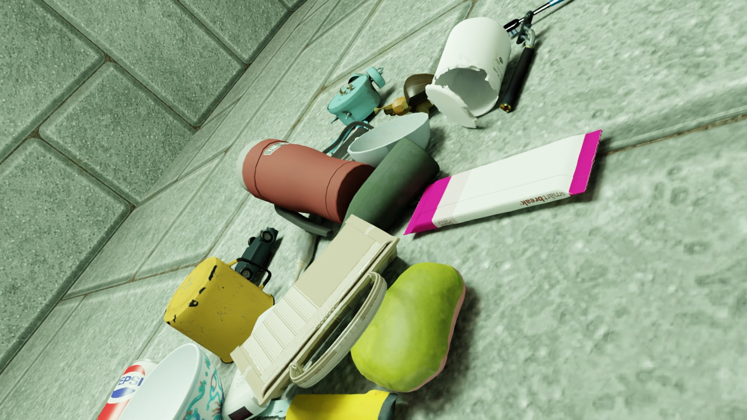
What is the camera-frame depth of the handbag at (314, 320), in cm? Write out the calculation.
Opposite edges: (393, 235), (252, 392)
True size across the line of sight ≈ 17.1 cm
Apparent size = √((393 - 252)² + (392 - 235)²) = 211 px
Focal length ≈ 540 px
Distance = focal length × true size / apparent size = 540 × 17.1 / 211 = 43.8 cm
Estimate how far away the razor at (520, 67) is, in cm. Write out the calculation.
Opposite edges: (524, 15), (512, 110)
True size across the line of sight ≈ 10.7 cm
Apparent size = √((524 - 512)² + (110 - 15)²) = 96 px
Distance = focal length × true size / apparent size = 540 × 10.7 / 96 = 60.2 cm
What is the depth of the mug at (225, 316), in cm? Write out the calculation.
Opposite edges: (236, 260), (183, 334)
True size across the line of sight ≈ 11.4 cm
Apparent size = √((236 - 183)² + (334 - 260)²) = 91 px
Distance = focal length × true size / apparent size = 540 × 11.4 / 91 = 67.6 cm
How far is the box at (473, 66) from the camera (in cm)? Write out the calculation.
Opposite edges: (495, 20), (451, 120)
True size across the line of sight ≈ 12.4 cm
Apparent size = √((495 - 451)² + (120 - 20)²) = 109 px
Distance = focal length × true size / apparent size = 540 × 12.4 / 109 = 61.4 cm
